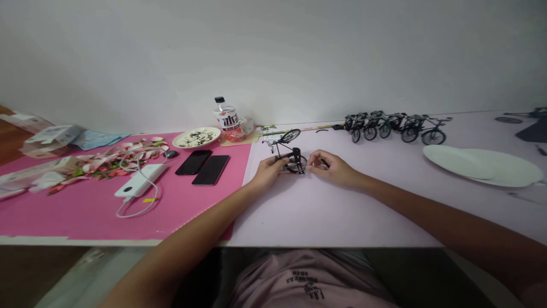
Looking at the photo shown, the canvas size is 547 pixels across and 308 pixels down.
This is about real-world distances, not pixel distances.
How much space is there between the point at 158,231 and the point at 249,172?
0.276 m

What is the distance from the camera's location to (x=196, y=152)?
558mm

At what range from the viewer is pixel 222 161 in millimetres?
491

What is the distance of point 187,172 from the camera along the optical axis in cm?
46.0

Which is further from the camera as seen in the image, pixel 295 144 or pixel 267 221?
pixel 295 144

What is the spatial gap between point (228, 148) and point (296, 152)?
318mm

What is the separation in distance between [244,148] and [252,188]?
0.287m

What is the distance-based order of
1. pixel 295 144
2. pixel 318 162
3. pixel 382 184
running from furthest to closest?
pixel 295 144, pixel 318 162, pixel 382 184

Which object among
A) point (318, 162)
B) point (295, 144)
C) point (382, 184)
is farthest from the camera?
point (295, 144)

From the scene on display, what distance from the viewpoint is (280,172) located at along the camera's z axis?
37.2 cm

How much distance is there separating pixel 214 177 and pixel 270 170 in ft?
0.700

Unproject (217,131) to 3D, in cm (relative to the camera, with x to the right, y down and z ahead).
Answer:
(-27.5, -15.1, 66.5)

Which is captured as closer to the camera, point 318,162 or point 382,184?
point 382,184

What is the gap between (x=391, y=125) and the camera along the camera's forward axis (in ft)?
1.756

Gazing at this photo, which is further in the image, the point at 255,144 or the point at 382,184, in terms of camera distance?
the point at 255,144

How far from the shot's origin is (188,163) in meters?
0.494

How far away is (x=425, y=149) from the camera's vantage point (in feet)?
1.279

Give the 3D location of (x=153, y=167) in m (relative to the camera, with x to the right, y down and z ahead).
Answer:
(-0.415, 0.060, 0.467)

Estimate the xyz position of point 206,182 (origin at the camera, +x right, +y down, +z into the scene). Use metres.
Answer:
(-0.206, 0.114, 0.416)

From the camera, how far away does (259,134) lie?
62.8cm

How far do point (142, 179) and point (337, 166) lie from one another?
57.2cm

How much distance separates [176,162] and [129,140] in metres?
0.506

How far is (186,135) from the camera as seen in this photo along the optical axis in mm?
616
